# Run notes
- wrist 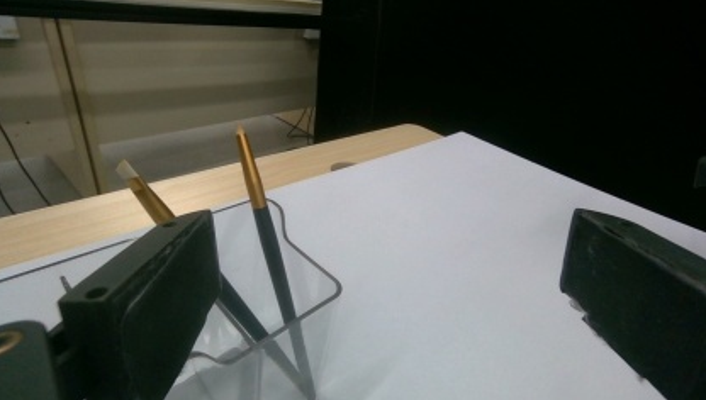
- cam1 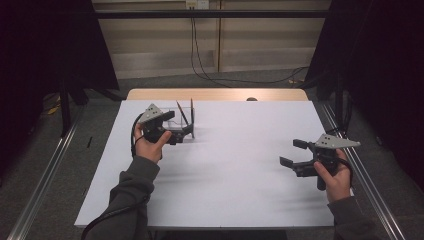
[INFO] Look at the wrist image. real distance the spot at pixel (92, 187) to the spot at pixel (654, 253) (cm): 156.2
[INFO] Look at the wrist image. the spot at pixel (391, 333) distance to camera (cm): 24.7
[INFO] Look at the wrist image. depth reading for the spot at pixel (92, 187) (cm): 128.9
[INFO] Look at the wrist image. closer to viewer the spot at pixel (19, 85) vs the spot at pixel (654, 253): spot at pixel (654, 253)
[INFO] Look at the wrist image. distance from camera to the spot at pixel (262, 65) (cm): 162.2
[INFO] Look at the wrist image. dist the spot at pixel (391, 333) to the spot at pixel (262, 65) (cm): 159.4
